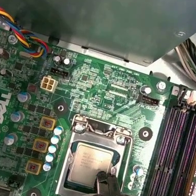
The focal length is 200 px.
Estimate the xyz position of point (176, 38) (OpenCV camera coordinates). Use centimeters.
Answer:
(4.5, -3.4, 11.8)

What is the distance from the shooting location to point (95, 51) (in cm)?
18.4

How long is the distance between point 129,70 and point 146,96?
28 millimetres

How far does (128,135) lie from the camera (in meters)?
0.173

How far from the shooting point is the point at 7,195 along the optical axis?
16.4 centimetres

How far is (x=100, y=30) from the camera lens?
0.456 feet

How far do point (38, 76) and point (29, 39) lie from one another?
0.105ft

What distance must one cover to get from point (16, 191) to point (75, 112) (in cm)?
8.2

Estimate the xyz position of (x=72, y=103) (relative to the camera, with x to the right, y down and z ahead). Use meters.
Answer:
(-0.022, 0.004, 0.174)

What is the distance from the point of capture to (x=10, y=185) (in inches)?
6.23

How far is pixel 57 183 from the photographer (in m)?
0.165

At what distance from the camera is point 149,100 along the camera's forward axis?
17.1 cm

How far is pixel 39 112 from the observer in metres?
0.171

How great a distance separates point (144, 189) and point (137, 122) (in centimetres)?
5.8

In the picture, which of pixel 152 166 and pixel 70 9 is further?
pixel 152 166

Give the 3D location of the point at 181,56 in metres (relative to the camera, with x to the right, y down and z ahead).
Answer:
(0.071, -0.035, 0.174)

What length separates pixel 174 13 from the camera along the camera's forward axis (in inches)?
3.76

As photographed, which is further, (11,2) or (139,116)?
(139,116)

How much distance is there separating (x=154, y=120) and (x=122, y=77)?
46mm

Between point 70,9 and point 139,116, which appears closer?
point 70,9

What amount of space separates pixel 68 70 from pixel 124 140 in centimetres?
7.7
